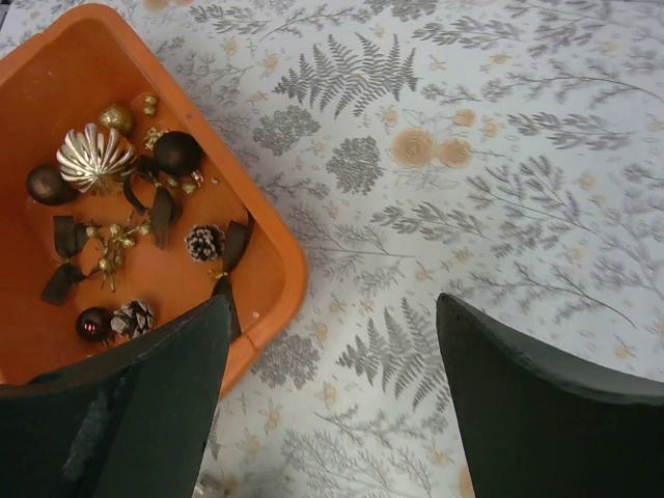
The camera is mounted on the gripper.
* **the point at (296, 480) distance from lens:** 38 centimeters
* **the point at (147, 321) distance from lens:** 41 centimeters
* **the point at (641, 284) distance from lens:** 34 centimeters
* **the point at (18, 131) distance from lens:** 44 centimeters
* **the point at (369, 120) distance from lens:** 42 centimeters
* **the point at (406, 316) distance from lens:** 38 centimeters
